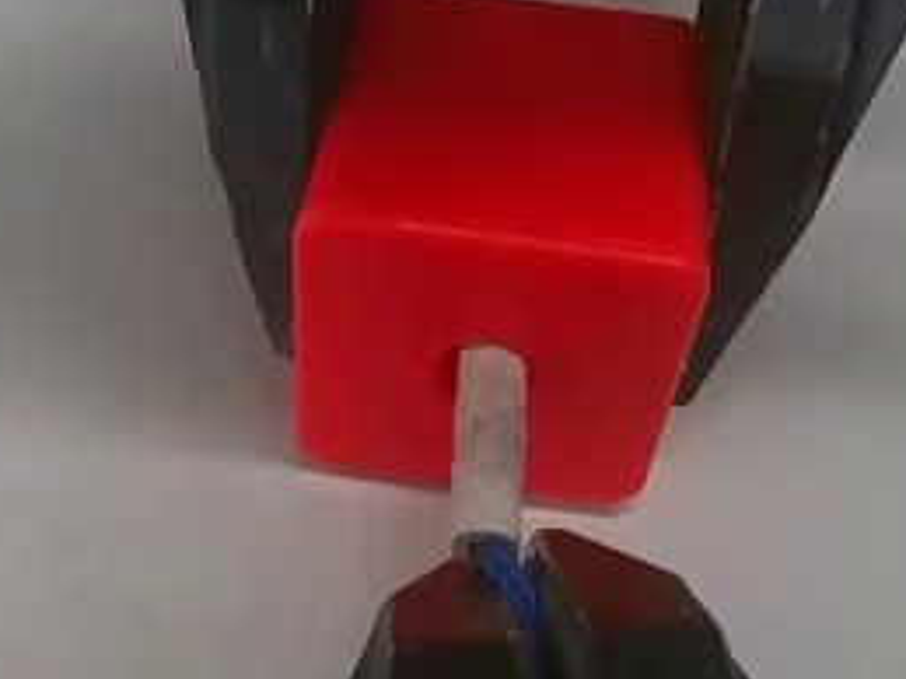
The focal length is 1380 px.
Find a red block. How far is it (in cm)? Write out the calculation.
Pixel: (508, 183)
Endpoints: (303, 216), (705, 271)
Span in the image = √((705 − 303)² + (271 − 216)²) = 406 px
Real span ≈ 2.8 cm
Depth = focal length × real span / span in the image = 1380 × 2.8 / 406 = 9.5 cm
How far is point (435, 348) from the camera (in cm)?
10.2
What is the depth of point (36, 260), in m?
0.124
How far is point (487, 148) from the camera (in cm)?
10.0
